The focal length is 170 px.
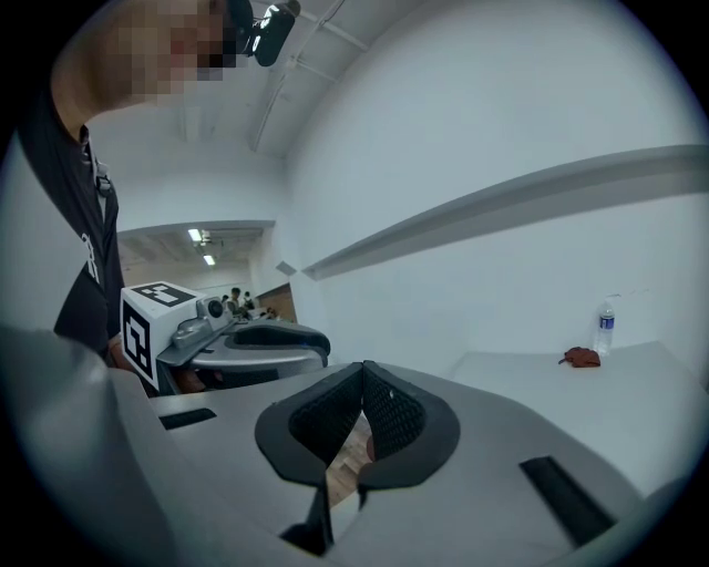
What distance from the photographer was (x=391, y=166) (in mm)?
647

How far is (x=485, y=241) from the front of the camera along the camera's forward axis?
537 mm

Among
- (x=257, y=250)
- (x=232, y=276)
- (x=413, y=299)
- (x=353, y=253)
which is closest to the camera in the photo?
(x=413, y=299)

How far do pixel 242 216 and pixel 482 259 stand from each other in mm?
1804

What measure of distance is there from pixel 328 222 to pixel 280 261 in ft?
2.377

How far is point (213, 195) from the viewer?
114.9 cm

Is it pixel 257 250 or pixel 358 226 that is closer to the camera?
pixel 358 226

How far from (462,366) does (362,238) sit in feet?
2.466

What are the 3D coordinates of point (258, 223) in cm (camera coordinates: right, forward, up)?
(-97.9, 150.3, 59.0)

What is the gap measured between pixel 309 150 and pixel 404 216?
3.720ft

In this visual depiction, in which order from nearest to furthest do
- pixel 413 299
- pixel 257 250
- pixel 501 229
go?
1. pixel 501 229
2. pixel 413 299
3. pixel 257 250

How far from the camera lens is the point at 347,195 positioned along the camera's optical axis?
891 millimetres

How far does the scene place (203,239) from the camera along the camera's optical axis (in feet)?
8.385

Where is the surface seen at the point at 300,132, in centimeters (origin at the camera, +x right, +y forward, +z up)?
(-53.4, 126.3, 144.9)

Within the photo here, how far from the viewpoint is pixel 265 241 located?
283.9cm

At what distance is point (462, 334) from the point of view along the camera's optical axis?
2.167ft

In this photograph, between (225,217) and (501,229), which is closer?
(501,229)

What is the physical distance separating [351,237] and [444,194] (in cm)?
52.7

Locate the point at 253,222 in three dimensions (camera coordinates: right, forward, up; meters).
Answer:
(-1.004, 1.440, 0.583)

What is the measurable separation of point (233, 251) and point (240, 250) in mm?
213

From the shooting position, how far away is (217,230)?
2449 mm

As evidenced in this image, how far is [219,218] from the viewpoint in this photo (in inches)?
47.15

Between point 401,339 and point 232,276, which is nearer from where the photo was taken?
point 401,339
